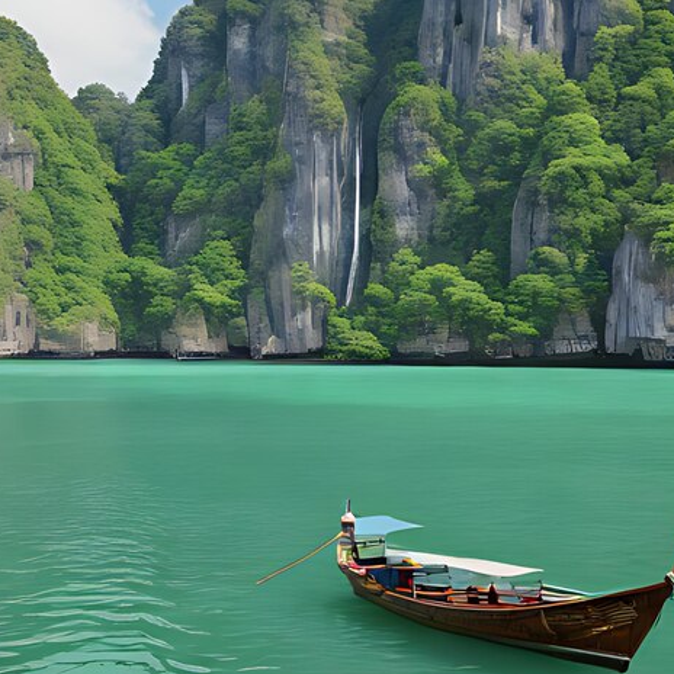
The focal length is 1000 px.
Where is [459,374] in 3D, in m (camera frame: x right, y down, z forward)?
(9.15, 2.78, 75.10)

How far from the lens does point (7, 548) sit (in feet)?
53.9

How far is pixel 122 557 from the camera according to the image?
51.8ft

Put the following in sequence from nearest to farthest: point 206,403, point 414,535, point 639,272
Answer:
point 414,535, point 206,403, point 639,272

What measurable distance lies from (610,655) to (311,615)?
13.3 ft

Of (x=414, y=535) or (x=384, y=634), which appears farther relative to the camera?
(x=414, y=535)

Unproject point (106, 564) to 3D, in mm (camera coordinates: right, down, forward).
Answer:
(-3568, 3524, 15347)

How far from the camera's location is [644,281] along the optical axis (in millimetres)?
77283

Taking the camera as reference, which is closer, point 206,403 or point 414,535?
point 414,535

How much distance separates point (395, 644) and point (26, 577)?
5976mm

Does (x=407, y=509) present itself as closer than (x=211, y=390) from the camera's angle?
Yes

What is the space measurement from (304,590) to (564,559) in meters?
4.21

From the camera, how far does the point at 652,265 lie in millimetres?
76953

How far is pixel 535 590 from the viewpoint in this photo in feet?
38.8

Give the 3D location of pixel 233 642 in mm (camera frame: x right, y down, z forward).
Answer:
(-1227, 3615, 11729)

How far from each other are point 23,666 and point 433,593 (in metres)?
4.90

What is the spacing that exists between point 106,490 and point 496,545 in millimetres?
9603

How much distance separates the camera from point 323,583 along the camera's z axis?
574 inches

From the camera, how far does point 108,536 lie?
56.7 feet

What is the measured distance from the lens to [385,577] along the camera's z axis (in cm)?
1292

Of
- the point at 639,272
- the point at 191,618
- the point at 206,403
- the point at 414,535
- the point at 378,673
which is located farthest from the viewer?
the point at 639,272

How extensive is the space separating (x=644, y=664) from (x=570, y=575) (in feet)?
11.2

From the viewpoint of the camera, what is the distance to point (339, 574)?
15.1 meters
